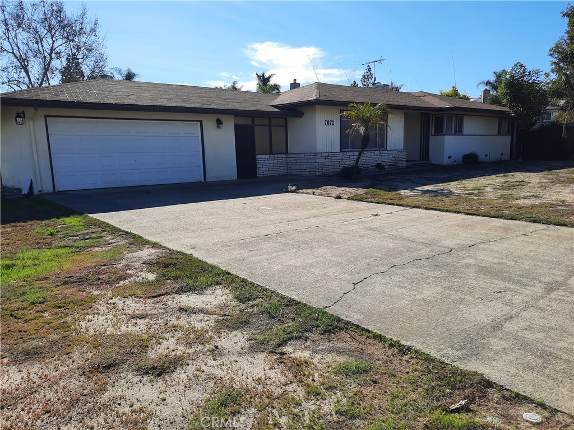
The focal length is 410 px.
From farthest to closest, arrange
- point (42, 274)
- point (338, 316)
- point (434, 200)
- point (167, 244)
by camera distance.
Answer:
point (434, 200)
point (167, 244)
point (42, 274)
point (338, 316)

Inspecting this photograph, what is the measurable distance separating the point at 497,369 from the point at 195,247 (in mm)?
4400

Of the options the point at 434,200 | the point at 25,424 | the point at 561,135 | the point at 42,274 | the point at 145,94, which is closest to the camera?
the point at 25,424

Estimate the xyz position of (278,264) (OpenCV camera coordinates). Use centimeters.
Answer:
(-11, 63, 524)

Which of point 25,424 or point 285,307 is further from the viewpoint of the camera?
point 285,307

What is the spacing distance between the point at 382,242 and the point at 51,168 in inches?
434

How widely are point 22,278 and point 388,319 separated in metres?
4.17

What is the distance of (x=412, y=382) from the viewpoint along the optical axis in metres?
2.70

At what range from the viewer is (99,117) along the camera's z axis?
13.4m

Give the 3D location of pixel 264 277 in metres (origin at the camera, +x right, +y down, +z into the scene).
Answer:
(-0.26, 0.72, 4.73)

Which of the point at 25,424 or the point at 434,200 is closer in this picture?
the point at 25,424

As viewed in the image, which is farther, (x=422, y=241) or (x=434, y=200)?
(x=434, y=200)

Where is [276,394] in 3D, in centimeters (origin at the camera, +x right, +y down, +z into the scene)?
(-7, 115, 262)

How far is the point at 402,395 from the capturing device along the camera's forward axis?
2578mm

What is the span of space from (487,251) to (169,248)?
4.55m

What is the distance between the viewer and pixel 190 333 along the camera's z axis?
3412 millimetres

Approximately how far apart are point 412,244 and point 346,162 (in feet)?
40.2

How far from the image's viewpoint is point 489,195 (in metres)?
11.3

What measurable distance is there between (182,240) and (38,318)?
2.97 m

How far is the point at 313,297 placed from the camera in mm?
4137

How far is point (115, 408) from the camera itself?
8.16 ft

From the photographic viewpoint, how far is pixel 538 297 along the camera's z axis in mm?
4027

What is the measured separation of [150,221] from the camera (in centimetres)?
823
